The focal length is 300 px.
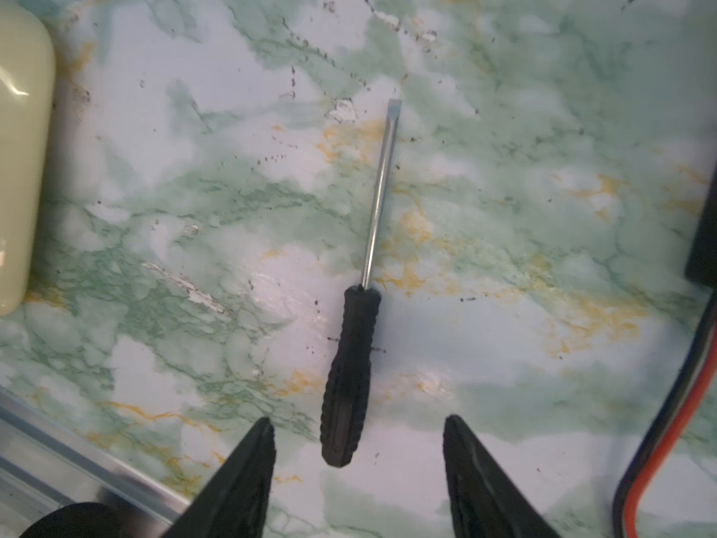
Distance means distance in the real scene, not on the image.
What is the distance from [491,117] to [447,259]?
5.5cm

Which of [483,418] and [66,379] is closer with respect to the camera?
[483,418]

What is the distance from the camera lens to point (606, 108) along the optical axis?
0.372 ft

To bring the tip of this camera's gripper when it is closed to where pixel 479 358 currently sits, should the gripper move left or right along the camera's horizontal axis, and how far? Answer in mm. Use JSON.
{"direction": "right", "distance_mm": 55}

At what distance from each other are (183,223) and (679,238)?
8.19 inches

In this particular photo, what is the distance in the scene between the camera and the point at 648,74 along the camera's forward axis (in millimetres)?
110

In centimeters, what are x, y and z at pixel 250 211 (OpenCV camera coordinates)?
(-4.9, -2.5, 13.5)

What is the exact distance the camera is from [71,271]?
0.150 meters

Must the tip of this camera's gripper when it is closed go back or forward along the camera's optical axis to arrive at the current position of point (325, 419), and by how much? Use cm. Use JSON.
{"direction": "forward", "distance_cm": 3.7}

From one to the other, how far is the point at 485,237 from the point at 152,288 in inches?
6.18

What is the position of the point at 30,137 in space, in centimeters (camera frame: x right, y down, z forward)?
(-13.7, -5.1, 12.2)

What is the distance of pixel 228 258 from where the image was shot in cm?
14.0

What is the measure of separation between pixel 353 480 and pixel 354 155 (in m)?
0.146

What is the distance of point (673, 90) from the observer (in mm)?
110

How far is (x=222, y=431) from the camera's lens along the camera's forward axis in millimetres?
156

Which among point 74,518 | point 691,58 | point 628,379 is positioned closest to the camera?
point 691,58

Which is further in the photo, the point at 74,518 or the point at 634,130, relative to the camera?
the point at 74,518

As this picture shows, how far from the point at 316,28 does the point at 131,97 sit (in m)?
0.088

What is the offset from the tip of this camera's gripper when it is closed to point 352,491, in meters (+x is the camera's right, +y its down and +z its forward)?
(-0.001, 0.056, 0.057)

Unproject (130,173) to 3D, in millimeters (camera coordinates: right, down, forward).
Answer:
(-107, -42, 138)

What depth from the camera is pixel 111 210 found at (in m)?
0.142

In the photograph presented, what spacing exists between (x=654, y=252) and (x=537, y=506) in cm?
11.7

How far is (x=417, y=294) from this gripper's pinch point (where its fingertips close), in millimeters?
60

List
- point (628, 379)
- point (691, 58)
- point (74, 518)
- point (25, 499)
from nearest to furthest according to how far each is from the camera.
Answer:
point (691, 58), point (628, 379), point (74, 518), point (25, 499)

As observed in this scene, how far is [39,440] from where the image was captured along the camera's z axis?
0.560ft

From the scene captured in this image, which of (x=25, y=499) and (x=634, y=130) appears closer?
(x=634, y=130)

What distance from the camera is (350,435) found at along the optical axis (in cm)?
13.1
